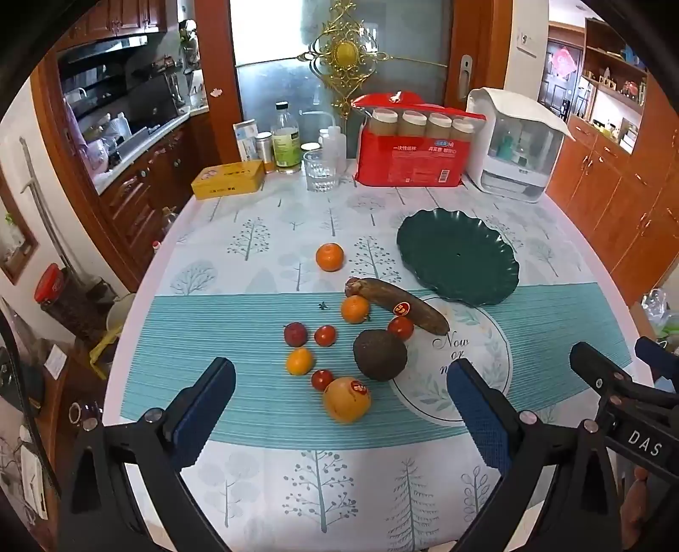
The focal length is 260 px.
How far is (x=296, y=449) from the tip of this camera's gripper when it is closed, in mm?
206

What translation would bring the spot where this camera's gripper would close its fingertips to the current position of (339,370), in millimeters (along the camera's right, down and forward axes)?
(2, 72, 193)

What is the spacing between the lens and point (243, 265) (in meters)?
0.44

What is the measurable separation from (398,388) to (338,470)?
12.7cm

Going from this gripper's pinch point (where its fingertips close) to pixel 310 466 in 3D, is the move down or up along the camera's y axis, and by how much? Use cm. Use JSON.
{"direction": "down", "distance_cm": 17.0}

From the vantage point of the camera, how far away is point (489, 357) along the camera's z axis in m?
0.33

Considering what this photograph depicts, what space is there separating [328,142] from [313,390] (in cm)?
56.3

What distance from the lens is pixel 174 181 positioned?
1.49 meters

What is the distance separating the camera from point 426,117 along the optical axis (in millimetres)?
466

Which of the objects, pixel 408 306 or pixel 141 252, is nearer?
pixel 408 306

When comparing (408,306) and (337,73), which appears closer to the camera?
(408,306)

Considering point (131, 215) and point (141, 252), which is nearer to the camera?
point (131, 215)

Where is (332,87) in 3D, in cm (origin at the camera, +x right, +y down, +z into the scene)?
(-1.7, -56.1, 57.5)

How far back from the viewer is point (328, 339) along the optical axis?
0.33m

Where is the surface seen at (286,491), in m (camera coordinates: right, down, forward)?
(-0.059, 0.231, 0.226)

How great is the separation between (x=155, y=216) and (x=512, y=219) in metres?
1.80

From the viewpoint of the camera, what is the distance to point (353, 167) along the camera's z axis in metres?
0.68

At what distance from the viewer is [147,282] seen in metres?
0.42

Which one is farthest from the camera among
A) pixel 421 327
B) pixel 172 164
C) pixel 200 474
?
pixel 172 164

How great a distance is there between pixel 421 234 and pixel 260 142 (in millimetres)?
478

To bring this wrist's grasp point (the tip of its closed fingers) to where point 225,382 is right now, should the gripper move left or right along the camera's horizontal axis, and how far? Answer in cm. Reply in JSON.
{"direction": "left", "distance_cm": 4.8}

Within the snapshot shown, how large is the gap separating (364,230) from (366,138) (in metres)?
0.21

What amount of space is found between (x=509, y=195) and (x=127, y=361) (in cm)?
97.4

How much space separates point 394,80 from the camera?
1.813 ft

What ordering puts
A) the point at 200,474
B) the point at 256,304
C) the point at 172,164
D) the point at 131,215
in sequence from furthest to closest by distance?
the point at 172,164, the point at 131,215, the point at 256,304, the point at 200,474

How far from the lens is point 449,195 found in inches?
23.23

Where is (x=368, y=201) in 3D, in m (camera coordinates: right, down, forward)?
(0.068, -0.193, 0.560)
